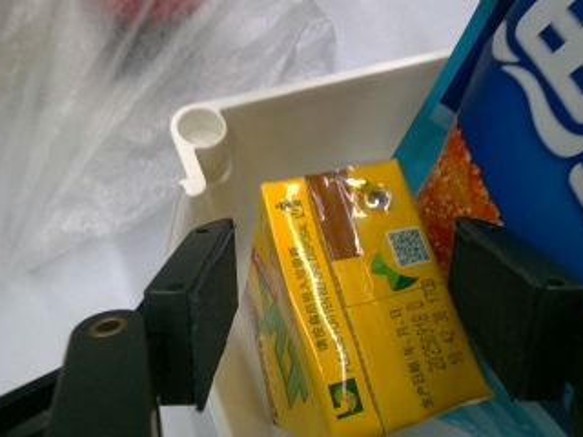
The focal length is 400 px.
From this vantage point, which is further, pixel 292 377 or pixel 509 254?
pixel 292 377

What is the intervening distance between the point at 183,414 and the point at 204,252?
122 mm

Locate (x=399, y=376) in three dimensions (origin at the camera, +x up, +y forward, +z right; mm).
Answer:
(-35, 86, 24)

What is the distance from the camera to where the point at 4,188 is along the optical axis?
0.499 ft

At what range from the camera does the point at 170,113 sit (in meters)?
0.190

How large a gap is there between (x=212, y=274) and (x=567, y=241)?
0.275 ft

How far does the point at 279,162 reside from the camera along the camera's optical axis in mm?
190

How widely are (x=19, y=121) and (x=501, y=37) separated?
16.1 cm

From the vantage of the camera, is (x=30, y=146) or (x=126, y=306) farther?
(x=126, y=306)

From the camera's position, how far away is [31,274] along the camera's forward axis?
189 millimetres

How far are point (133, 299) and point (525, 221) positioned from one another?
167mm

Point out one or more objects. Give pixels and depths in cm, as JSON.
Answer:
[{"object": "yellow drink carton", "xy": [337, 264], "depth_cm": 9.5}, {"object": "white tray", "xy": [306, 128], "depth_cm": 17.7}]

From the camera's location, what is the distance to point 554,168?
94mm

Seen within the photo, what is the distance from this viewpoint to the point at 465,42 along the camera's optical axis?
13.3cm

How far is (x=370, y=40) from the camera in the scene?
290mm

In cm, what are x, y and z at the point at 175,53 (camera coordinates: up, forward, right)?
(7.6, 18.4, -5.3)

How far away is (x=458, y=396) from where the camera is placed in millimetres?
85

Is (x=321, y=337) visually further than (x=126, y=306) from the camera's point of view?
No
